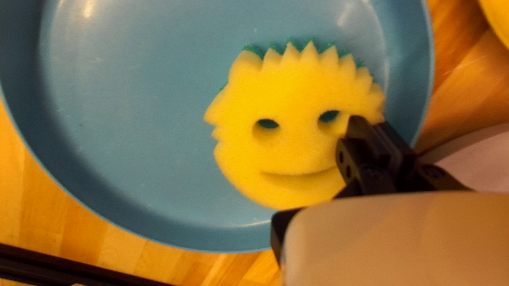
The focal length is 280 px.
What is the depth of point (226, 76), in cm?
18.1
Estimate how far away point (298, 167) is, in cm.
16.6
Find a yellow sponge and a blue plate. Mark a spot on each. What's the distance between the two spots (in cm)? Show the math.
Yellow sponge: at (281, 108), depth: about 14.9 cm
Blue plate: at (115, 63), depth: about 17.5 cm
Offset across the image: about 10.6 cm
Depth offset = 17.5 - 14.9 = 2.6 cm
Straight-line distance = sqrt(offset across the image^2 + depth offset^2) = sqrt(10.6^2 + 2.6^2) = 10.9 cm
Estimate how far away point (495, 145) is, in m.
0.21
